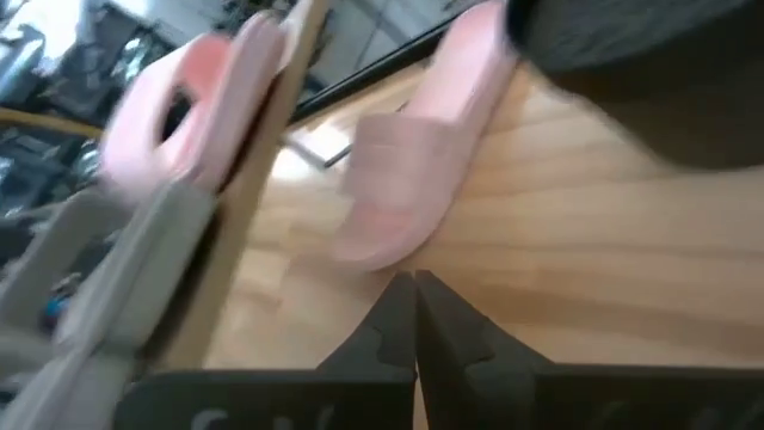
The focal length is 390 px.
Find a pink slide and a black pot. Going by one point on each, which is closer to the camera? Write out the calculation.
Pink slide: pixel (414, 145), depth ~ 27.9 cm
Black pot: pixel (677, 87), depth ~ 12.0 cm
Comparison: 12.0 < 27.9
Closer: black pot
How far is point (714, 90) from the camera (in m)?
0.12
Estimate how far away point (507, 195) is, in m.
0.25
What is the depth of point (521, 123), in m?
0.28
